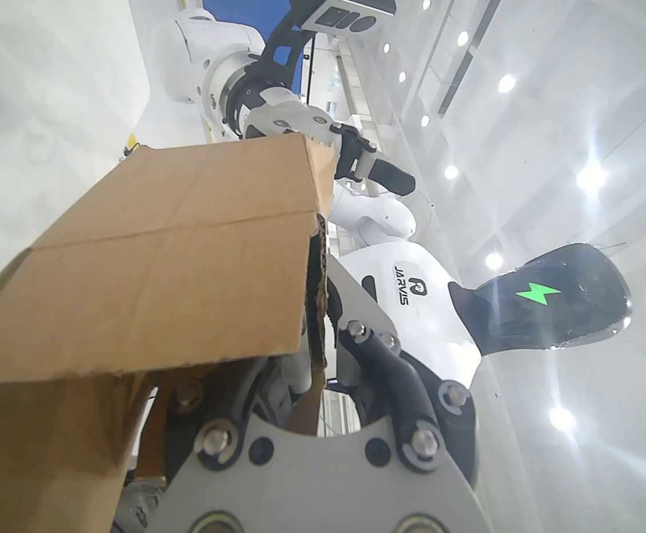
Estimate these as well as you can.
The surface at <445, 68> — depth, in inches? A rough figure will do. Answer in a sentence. The z-distance from the camera to the surface at <445, 68> is 180 in.
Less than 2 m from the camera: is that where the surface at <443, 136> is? no
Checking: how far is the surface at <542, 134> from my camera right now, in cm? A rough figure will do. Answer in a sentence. Relative to the camera, the surface at <542, 134> sits at a depth of 347 cm.
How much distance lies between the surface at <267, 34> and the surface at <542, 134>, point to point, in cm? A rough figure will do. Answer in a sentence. The real-world distance between the surface at <267, 34> and the surface at <542, 134> is approximately 366 cm.
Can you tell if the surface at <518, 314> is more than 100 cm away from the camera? no
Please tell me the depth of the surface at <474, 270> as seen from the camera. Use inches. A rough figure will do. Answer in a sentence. The range from the camera to the surface at <474, 270> is 176 in.
